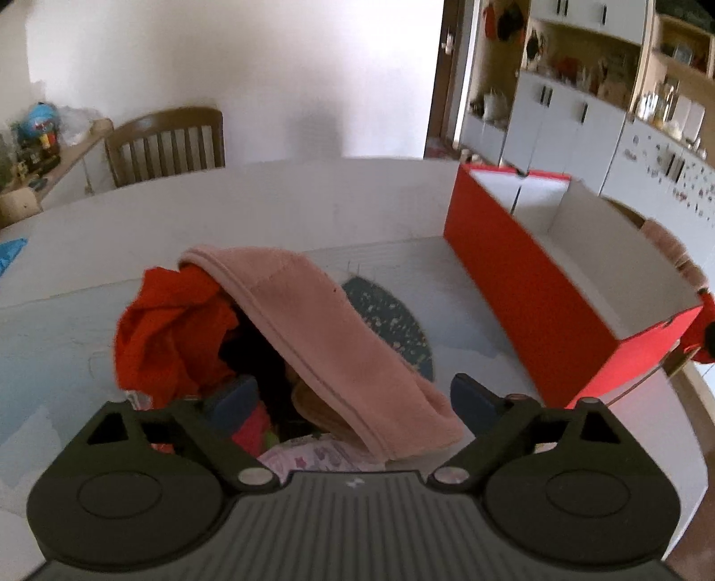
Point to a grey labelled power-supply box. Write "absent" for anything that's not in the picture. absent
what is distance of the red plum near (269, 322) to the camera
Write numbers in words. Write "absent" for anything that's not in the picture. absent
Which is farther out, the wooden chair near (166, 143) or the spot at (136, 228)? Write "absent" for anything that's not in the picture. The wooden chair near (166, 143).
